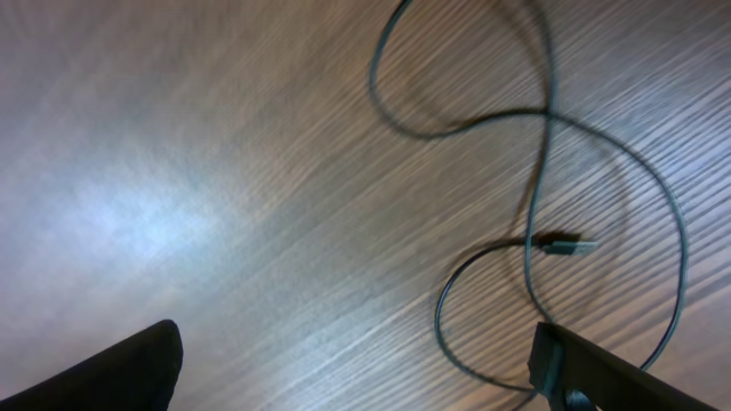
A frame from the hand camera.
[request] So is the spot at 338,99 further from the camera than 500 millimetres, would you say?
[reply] no
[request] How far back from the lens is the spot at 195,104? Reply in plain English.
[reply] About 223 millimetres.
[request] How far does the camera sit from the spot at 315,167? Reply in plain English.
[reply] The spot at 315,167 sits about 236 millimetres away.
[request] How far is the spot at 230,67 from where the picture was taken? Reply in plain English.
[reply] Somewhere near 215 millimetres.
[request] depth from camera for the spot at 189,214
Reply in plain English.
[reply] The depth is 251 millimetres.
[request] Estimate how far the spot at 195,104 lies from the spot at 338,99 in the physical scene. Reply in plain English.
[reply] Around 86 millimetres.
